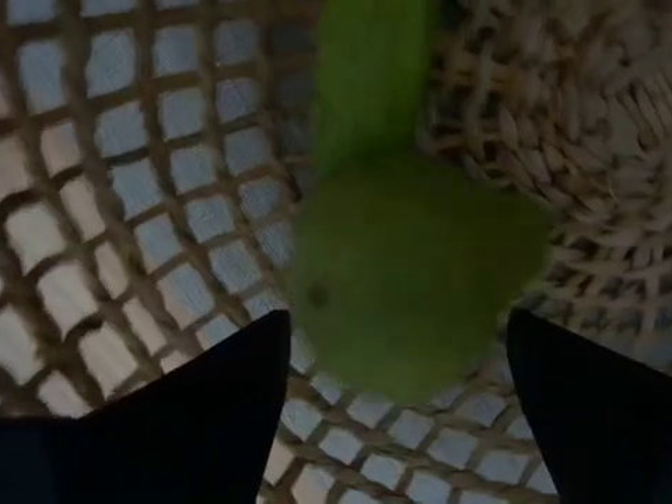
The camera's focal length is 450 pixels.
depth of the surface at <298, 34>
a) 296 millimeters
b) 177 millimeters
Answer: b
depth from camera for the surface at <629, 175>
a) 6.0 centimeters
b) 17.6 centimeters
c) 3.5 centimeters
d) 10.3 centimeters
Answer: b
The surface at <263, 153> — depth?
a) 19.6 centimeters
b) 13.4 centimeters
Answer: a
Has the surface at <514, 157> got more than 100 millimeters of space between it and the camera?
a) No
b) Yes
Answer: b
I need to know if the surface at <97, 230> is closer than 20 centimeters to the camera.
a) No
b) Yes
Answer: b
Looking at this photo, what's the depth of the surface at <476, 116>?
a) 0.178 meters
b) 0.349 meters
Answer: a
